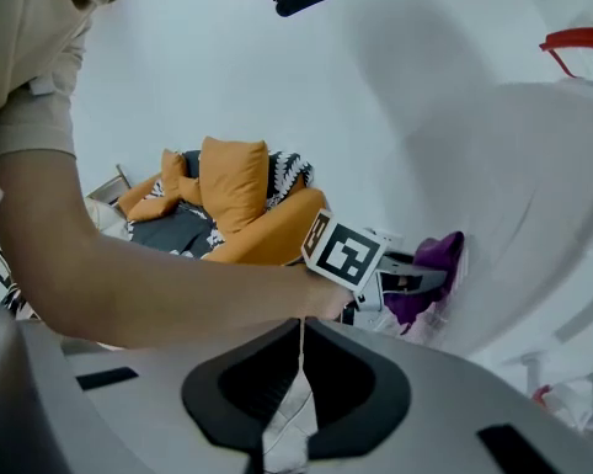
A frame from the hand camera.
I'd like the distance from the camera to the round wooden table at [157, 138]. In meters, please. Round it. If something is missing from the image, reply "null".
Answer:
null
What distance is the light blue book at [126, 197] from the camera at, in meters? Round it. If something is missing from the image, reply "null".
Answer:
null
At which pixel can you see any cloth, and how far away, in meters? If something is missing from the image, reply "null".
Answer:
[439, 262], 0.21 m
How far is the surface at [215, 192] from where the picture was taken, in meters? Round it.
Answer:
0.57 m
